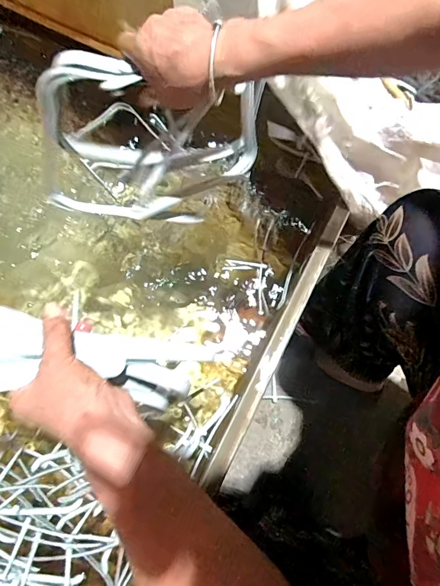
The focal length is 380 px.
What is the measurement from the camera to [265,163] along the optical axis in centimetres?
62.5

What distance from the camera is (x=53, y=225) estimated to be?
60.4 cm

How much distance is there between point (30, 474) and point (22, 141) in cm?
52.1

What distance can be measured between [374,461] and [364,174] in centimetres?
49.9

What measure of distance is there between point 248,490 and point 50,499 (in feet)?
1.088

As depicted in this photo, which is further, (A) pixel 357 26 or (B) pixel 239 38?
(B) pixel 239 38

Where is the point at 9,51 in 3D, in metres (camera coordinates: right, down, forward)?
(-0.392, -0.450, 0.707)

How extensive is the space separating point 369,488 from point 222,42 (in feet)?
2.298

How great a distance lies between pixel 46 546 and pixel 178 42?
0.565 metres

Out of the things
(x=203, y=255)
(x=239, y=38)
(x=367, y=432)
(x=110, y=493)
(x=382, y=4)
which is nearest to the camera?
(x=110, y=493)

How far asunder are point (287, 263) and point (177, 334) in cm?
22.9

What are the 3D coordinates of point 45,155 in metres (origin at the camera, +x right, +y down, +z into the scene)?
(-0.292, -0.230, 0.635)

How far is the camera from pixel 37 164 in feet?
2.070

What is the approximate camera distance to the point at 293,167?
63.5 cm

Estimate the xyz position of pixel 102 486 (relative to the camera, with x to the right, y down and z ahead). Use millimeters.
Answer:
(-74, 122, 239)

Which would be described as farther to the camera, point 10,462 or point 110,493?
point 10,462

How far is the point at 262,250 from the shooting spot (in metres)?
0.592

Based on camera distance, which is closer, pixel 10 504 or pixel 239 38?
pixel 239 38

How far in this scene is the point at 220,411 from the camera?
52.9 centimetres

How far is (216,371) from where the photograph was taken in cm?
66.6

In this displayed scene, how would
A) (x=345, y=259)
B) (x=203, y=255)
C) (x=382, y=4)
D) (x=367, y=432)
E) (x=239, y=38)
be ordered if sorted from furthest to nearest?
(x=367, y=432) > (x=203, y=255) > (x=345, y=259) > (x=239, y=38) > (x=382, y=4)

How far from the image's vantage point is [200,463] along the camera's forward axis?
0.490m

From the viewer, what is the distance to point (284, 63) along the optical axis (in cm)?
31.3
